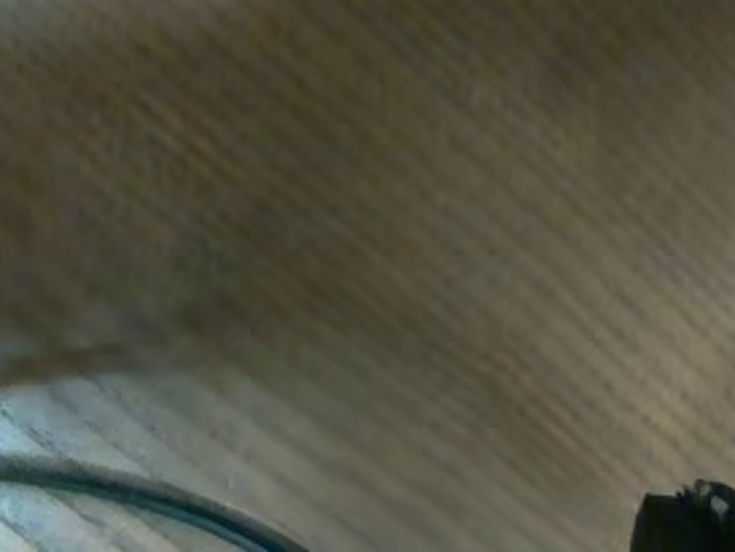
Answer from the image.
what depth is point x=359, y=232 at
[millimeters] 156 mm
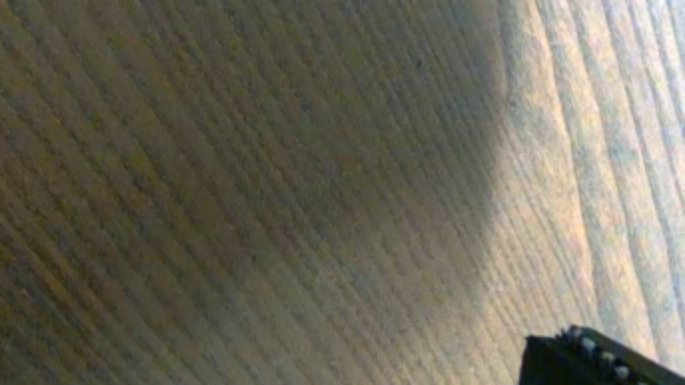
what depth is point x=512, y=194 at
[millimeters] 176 mm
